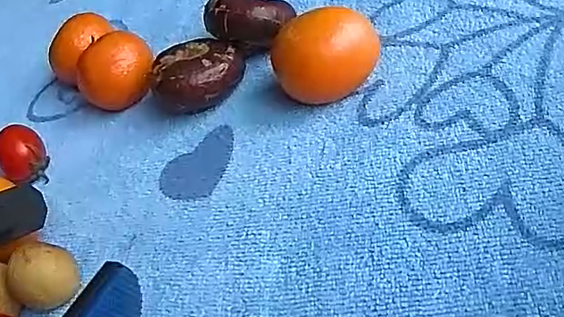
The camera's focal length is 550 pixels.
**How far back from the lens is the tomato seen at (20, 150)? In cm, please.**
That's 21.5 cm.

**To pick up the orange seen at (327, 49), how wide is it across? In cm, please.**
I'd estimate 4.1 cm.

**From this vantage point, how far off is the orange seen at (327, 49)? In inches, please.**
Maybe 7.8 in.

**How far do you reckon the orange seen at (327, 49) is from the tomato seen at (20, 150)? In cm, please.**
About 14.9 cm.

